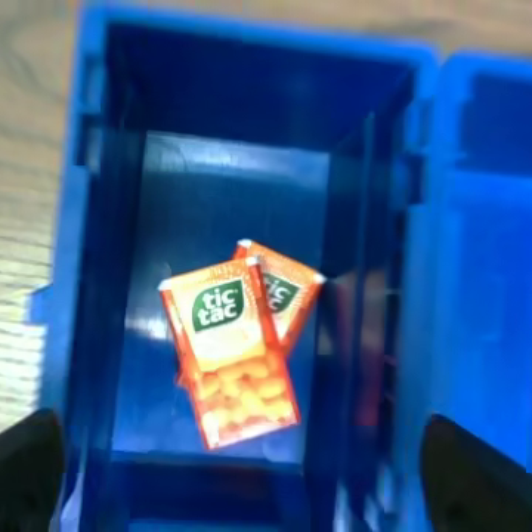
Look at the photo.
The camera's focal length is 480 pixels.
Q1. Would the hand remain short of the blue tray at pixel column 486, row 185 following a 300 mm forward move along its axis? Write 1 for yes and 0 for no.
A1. 0

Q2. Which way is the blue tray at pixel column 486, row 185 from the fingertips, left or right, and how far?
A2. Right: 10.9 cm.

